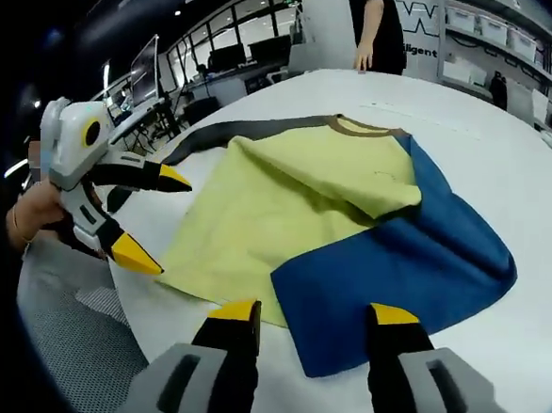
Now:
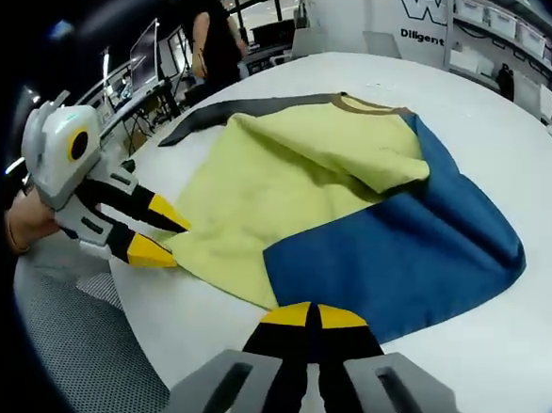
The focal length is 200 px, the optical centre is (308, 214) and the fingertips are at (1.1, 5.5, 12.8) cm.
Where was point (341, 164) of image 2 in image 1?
[338, 191]
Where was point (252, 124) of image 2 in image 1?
[252, 148]
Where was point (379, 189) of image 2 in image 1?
[374, 215]
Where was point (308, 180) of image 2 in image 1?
[307, 206]
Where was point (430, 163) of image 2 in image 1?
[423, 187]
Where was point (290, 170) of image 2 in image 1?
[290, 196]
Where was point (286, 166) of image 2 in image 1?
[286, 191]
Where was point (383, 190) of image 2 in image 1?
[378, 216]
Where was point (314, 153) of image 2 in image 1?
[312, 180]
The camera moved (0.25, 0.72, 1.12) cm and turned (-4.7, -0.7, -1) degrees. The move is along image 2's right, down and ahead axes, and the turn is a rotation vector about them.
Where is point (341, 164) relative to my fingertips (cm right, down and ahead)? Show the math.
In image 1: (338, 191)
Lens distortion: too large to triangulate
Depth by eye ≈ 15.8 cm
Right of the camera ≈ 2.7 cm
Down from the camera ≈ -4.1 cm
Offset = (right, down, depth) - fingertips = (2.7, -4.1, 15.8) - (1.1, 5.5, 12.8) = (1.6, -9.6, 3.0) cm
If I closed now, would that point be between the fingertips? no
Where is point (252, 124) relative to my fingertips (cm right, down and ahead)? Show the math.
In image 1: (252, 148)
Lens distortion: too large to triangulate
Depth by eye ≈ 24.6 cm
Right of the camera ≈ -7.6 cm
Down from the camera ≈ -12.3 cm
Offset = (right, down, depth) - fingertips = (-7.6, -12.3, 24.6) - (1.1, 5.5, 12.8) = (-8.7, -17.8, 11.8) cm
If I closed now, would that point be between the fingertips? no
